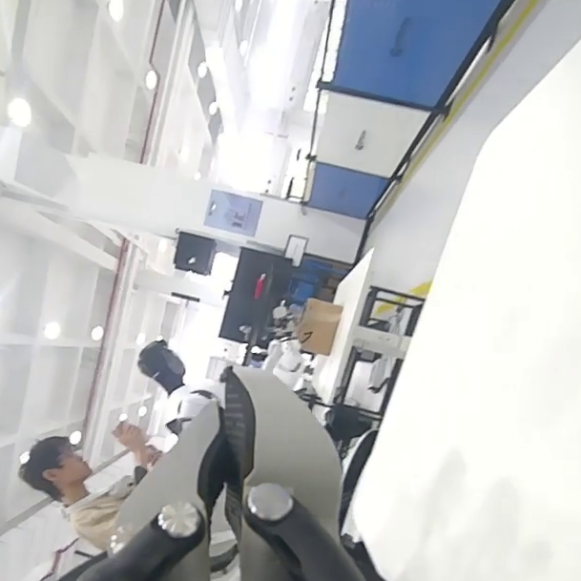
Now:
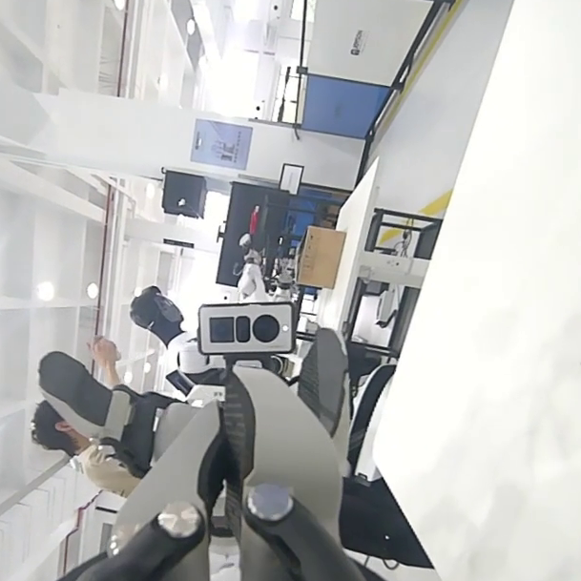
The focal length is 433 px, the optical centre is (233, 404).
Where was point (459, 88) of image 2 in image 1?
[449, 187]
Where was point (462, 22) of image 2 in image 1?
[454, 132]
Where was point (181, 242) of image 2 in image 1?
[188, 296]
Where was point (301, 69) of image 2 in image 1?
[311, 156]
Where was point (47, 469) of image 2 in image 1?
[29, 507]
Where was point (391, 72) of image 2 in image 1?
[391, 166]
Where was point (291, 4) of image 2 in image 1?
[304, 97]
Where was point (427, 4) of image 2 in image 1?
[425, 114]
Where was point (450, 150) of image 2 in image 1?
[441, 239]
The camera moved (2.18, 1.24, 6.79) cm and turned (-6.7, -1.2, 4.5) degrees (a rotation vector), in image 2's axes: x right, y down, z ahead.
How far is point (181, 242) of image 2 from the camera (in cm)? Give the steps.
Same point in image 1: (188, 296)
Lens distortion: small
Corrected for the turn = (188, 296) rotated by (6.7, 1.2, -4.5) degrees = (185, 244)
Disparity in x = 185 − 181 = 4 px, too small to triangulate
Depth ≈ 510.1 cm
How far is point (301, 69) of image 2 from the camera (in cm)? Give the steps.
Same point in image 1: (311, 156)
Lens distortion: small
Corrected for the turn = (311, 156) rotated by (6.7, 1.2, -4.5) degrees = (304, 76)
Disparity in y = 76 − 69 = 7 px, too small to triangulate
Depth ≈ 390.8 cm
